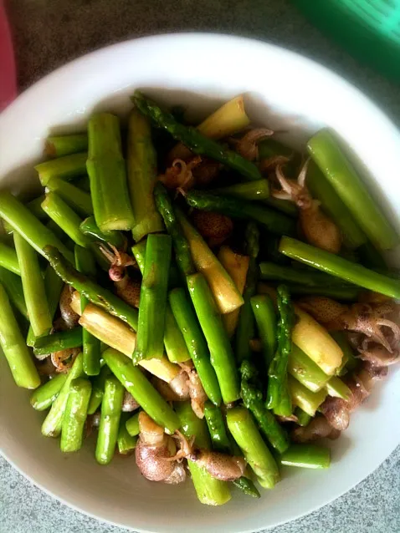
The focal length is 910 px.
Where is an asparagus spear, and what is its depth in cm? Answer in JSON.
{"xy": [247, 295], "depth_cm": 37.1}
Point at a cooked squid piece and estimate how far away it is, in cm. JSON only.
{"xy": [309, 211], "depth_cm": 37.6}
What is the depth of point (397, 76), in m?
0.396
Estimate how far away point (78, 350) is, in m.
0.389
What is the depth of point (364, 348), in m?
0.384
